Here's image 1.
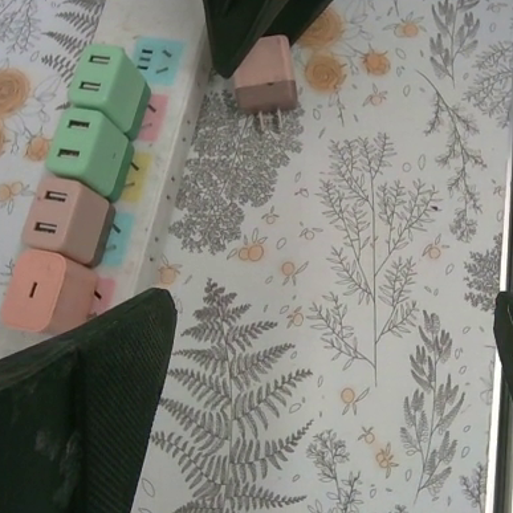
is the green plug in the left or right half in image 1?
left
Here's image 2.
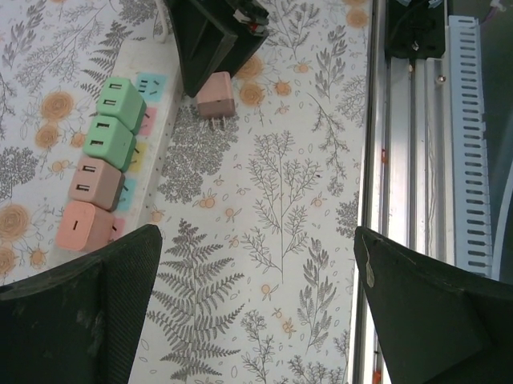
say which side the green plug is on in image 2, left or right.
left
